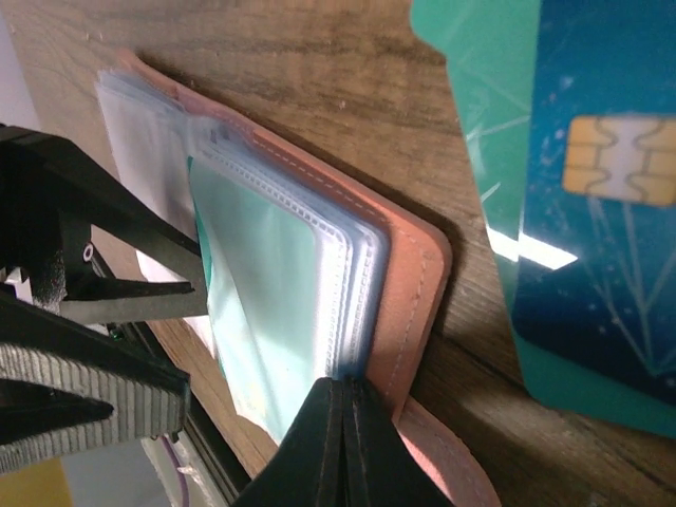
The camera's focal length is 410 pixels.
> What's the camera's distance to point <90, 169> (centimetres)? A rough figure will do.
13 cm
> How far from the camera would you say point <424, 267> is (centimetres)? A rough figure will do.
7 cm
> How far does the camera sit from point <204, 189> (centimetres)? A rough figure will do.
11 cm
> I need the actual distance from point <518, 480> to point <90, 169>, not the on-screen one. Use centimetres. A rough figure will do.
14 cm
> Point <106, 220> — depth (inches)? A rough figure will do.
5 in
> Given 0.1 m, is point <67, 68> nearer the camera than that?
no
